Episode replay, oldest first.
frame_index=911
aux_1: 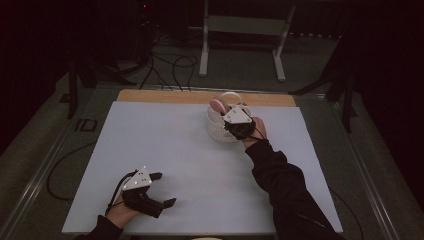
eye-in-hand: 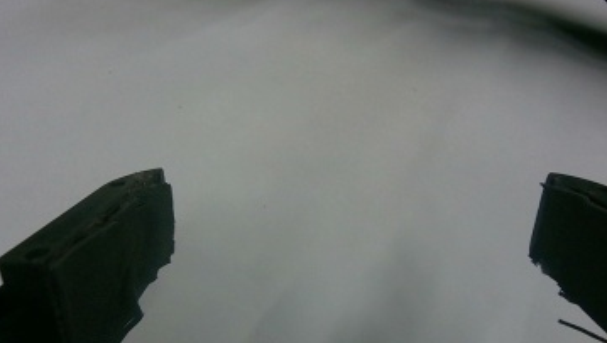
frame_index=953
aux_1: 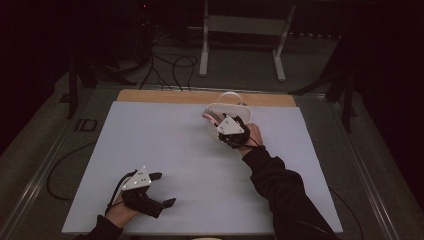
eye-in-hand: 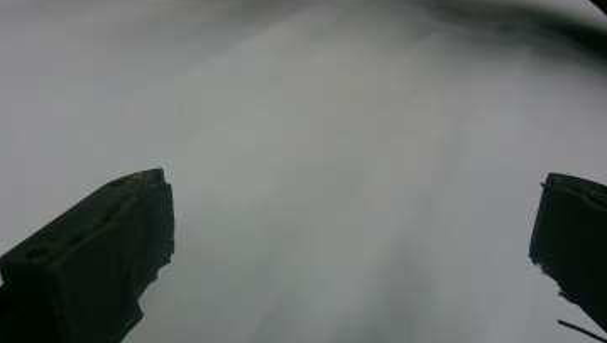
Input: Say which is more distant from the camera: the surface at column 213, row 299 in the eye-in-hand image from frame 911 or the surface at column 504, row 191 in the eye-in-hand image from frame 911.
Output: The surface at column 504, row 191 in the eye-in-hand image from frame 911.
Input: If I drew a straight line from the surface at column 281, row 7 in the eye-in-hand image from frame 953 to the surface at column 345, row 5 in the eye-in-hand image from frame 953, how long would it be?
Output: Approximately 2.2 inches.
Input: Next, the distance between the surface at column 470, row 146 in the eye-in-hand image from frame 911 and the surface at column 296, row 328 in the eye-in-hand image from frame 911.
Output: Approximately 5.7 inches.
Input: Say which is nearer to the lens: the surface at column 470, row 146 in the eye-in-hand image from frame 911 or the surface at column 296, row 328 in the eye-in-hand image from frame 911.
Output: The surface at column 296, row 328 in the eye-in-hand image from frame 911.
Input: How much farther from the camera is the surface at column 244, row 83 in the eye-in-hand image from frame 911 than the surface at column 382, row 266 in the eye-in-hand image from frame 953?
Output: 2.6 inches.
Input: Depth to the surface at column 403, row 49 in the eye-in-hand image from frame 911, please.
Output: Approximately 10.7 inches.
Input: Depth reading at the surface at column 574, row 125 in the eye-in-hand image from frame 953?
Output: Approximately 9.4 inches.
